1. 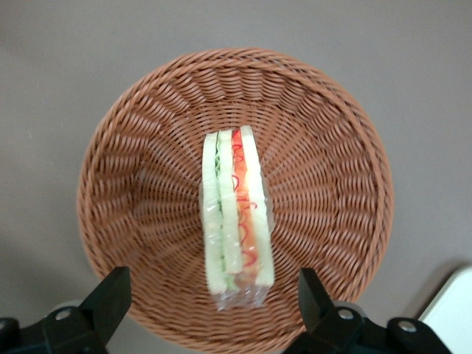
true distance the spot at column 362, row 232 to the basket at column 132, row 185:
24.0 centimetres.
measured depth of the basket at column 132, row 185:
30.1 centimetres.
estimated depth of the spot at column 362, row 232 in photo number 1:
28.1 centimetres.
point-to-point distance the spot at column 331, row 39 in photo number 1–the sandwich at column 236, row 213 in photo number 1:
21.4 centimetres.
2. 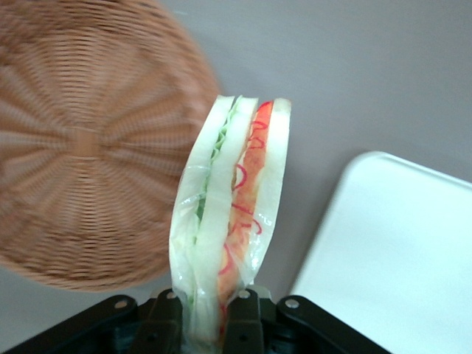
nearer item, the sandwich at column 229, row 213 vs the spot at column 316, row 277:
The sandwich at column 229, row 213.
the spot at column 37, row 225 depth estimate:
31.7 centimetres.
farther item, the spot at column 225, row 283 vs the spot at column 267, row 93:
The spot at column 267, row 93.
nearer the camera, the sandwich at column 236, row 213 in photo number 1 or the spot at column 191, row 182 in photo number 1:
The sandwich at column 236, row 213 in photo number 1.
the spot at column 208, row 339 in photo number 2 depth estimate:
11.9 centimetres.
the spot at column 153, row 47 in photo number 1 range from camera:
29.5 centimetres.
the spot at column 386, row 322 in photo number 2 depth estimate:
34.5 centimetres.
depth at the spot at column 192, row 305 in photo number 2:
12.3 centimetres.
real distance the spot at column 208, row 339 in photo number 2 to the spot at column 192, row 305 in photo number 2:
1.5 centimetres.
